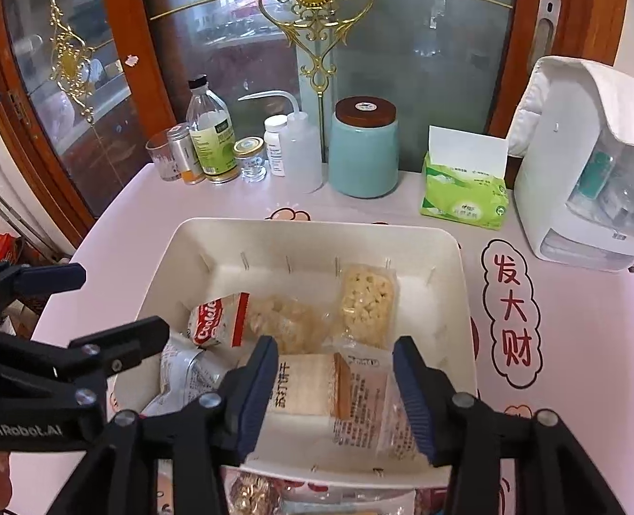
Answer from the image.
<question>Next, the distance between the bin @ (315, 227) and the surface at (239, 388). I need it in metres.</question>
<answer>Roughly 0.244 m</answer>
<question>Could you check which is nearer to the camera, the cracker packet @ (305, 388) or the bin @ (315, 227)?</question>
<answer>The cracker packet</answer>
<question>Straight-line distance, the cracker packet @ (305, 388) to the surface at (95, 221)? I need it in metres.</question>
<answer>Roughly 1.177 m</answer>
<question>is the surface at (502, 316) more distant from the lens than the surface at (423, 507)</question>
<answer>Yes</answer>
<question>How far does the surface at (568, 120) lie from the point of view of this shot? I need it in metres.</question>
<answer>Roughly 0.234 m</answer>
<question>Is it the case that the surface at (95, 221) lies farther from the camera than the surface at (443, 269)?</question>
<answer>Yes</answer>
